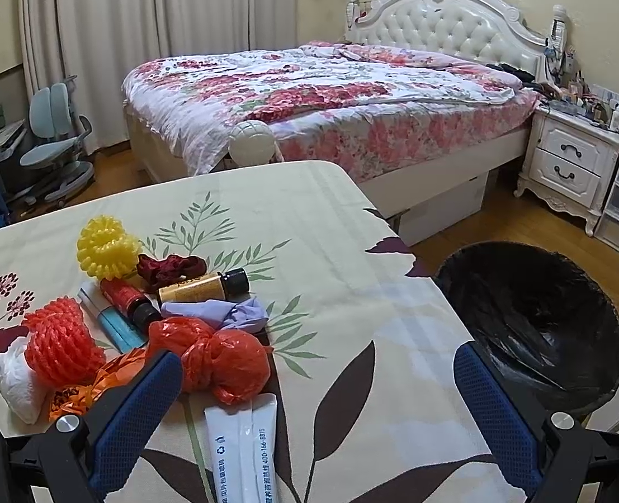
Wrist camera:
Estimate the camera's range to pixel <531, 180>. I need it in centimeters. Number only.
161.8
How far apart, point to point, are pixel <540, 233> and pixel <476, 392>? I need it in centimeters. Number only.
175.5
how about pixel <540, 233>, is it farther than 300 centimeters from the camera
Nope.
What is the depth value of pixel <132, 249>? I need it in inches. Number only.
9.8
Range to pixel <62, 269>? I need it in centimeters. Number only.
30.1
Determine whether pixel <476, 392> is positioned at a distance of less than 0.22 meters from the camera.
Yep.
